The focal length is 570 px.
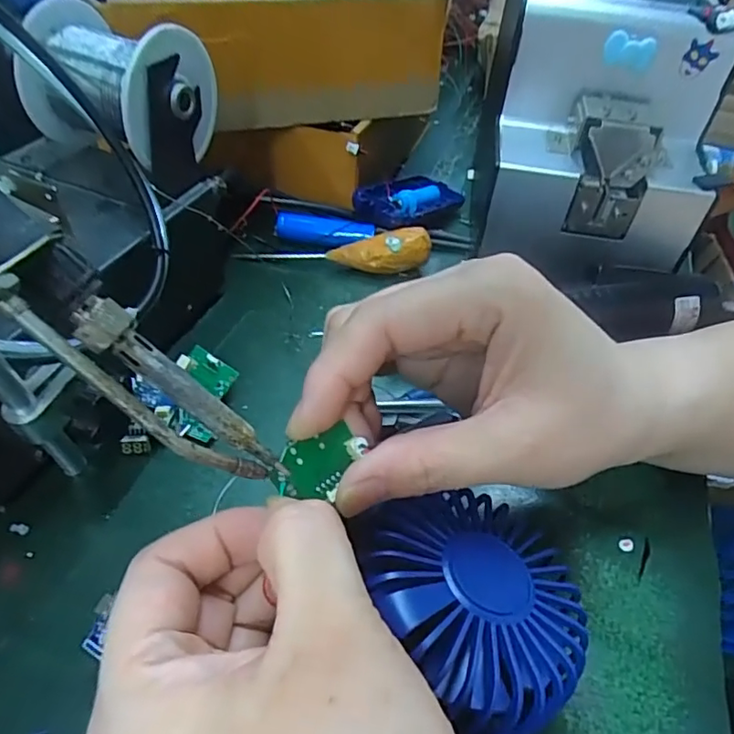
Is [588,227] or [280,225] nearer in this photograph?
[588,227]

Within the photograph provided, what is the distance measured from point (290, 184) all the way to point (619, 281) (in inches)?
8.67

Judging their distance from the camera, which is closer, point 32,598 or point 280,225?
point 32,598

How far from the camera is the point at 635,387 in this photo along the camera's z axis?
0.196 metres

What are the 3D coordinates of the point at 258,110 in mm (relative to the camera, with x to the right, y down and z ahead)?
(-66, -157, 360)

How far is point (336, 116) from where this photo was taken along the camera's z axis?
37.3cm

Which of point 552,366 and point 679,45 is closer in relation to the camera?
point 552,366

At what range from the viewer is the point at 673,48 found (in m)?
0.318

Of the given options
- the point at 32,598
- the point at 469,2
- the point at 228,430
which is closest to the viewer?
the point at 228,430

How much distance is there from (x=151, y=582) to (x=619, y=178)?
1.024 ft

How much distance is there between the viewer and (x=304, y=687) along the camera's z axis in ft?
0.375

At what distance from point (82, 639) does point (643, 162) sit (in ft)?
1.166

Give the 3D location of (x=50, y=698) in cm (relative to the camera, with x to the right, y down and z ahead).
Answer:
(-11.3, 11.9, 20.2)

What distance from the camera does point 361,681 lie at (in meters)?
0.115

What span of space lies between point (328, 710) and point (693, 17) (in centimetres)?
37.6

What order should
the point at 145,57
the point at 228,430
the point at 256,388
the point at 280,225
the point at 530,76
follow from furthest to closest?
1. the point at 280,225
2. the point at 530,76
3. the point at 256,388
4. the point at 145,57
5. the point at 228,430

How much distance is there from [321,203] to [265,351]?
124 mm

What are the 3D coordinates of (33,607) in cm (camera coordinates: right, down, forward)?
(-13.0, 9.4, 22.3)

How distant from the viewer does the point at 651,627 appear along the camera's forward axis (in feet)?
0.755

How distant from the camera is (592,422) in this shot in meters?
0.184

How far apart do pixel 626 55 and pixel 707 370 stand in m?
0.197

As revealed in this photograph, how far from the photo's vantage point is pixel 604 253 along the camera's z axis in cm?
35.0

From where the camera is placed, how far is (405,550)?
0.185 m
